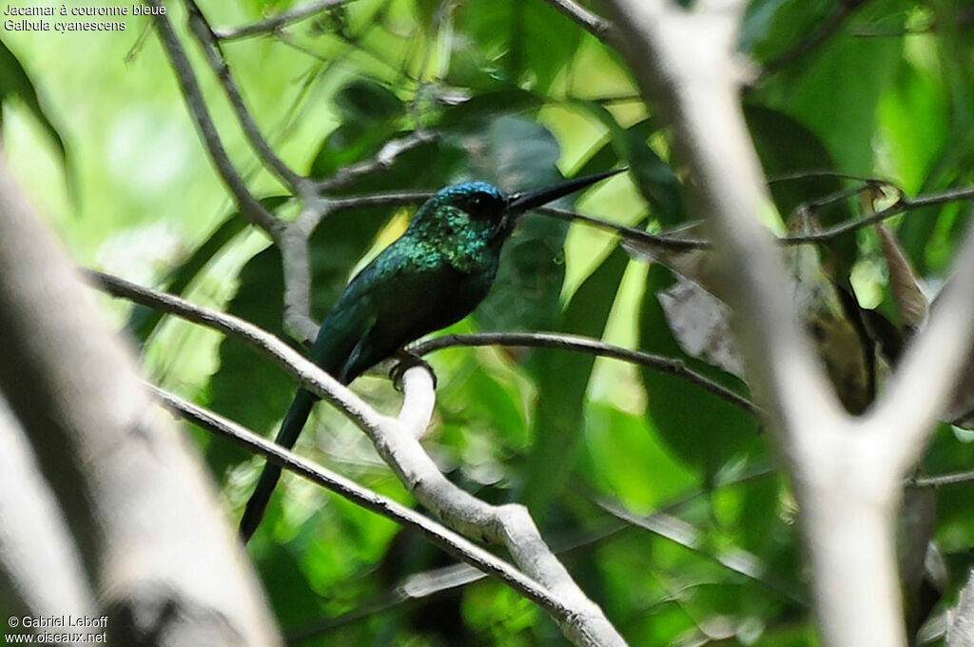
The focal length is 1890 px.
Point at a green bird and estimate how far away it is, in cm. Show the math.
Position in the image: (412, 294)
Edge pixels: (240, 531), (616, 168)
Span in pixels = sqrt((616 - 240)**2 + (531 - 168)**2) = 523 px
Physical span ~ 20.3 cm
Distance = focal length * physical span / span in pixels = 1890 * 20.3 / 523 = 73.4 cm
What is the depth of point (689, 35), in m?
0.36
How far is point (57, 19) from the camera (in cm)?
84.1
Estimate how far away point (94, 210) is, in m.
0.95
